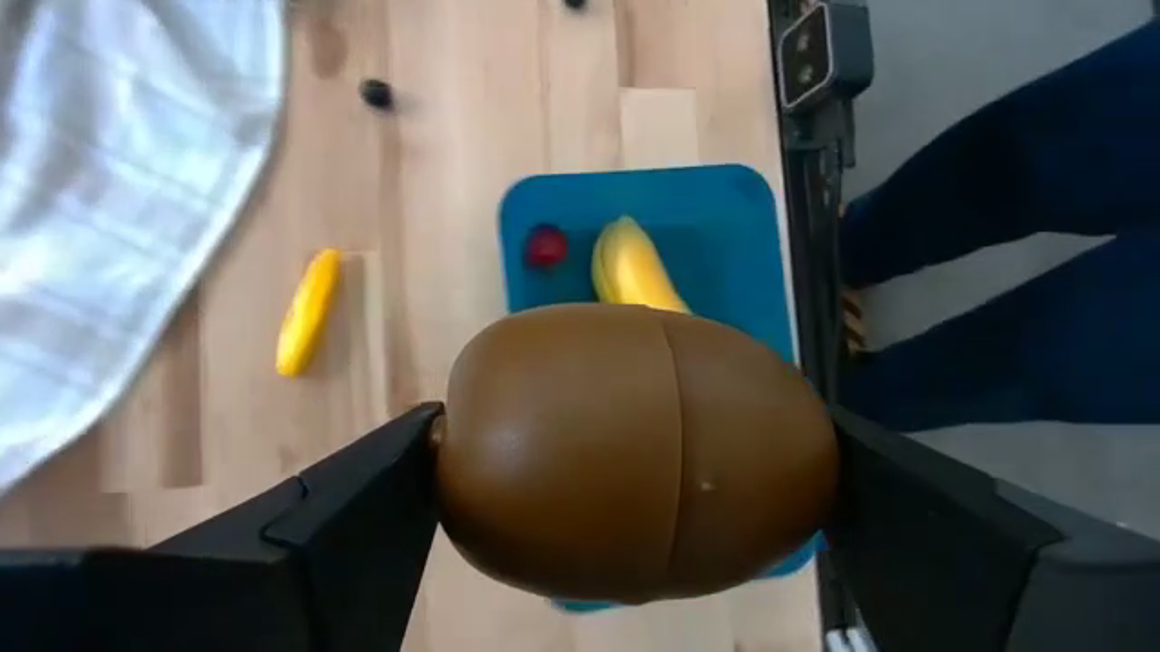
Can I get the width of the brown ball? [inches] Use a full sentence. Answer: A gripper closing on the brown ball needs an opening of about 2.4 in.
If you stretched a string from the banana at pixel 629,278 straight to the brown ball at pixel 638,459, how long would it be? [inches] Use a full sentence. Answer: The distance of the banana at pixel 629,278 from the brown ball at pixel 638,459 is about 8.5 in.
